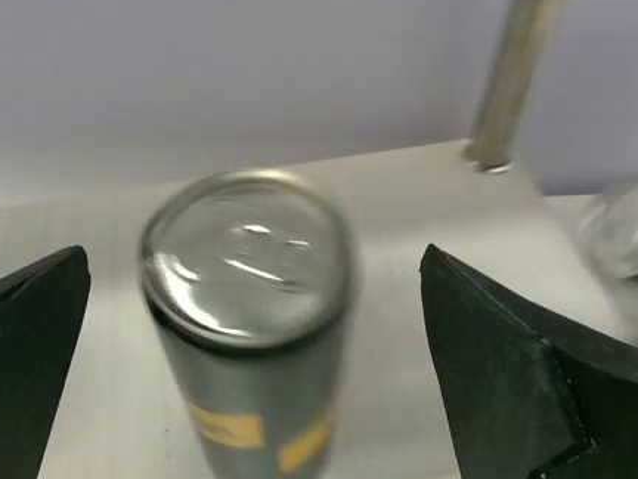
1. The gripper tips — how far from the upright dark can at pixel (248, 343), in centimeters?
roughly 2.4 cm
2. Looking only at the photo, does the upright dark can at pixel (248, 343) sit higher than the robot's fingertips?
no
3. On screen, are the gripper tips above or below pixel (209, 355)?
above
